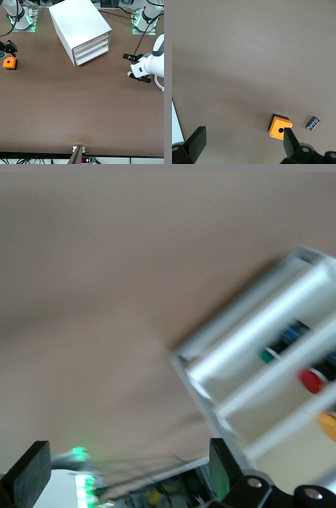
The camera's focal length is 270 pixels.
The orange-capped button seen at (x=334, y=426) sits 258 millimeters from the gripper's fingertips.
